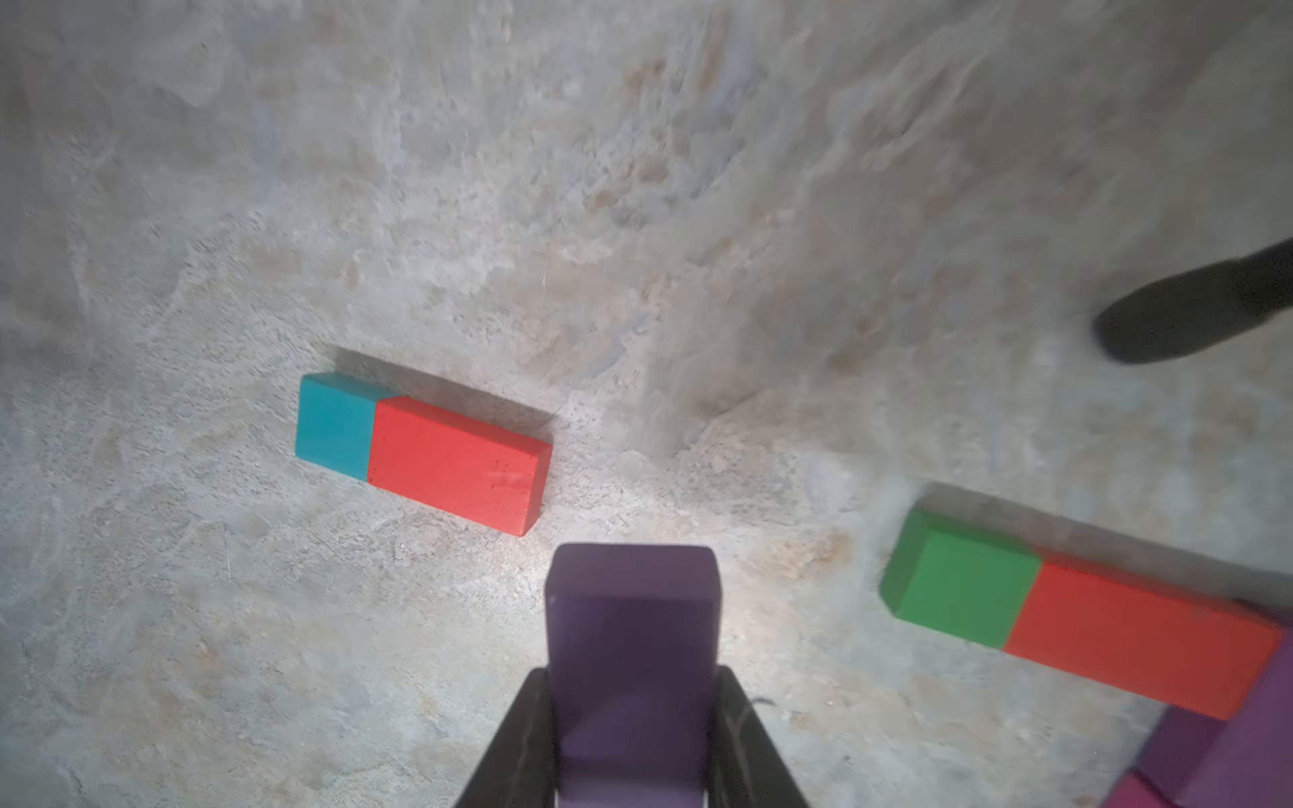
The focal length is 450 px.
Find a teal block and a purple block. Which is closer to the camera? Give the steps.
Teal block: at (339, 402), depth: about 16.3 cm
Purple block: at (635, 598), depth: about 7.5 cm
Comparison: 7.5 < 16.3
Answer: purple block
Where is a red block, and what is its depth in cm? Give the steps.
Position in the image: (460, 464)
Edges: (373, 437), (542, 492)
Size in the image = sqrt((542 - 373)^2 + (492 - 437)^2) = 178 px
Real size: about 6.4 cm
Depth = focal length * real size / size in the image = 450 * 6.4 / 178 = 16.2 cm
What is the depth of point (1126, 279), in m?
0.13
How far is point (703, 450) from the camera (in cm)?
15.8
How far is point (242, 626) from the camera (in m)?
0.21
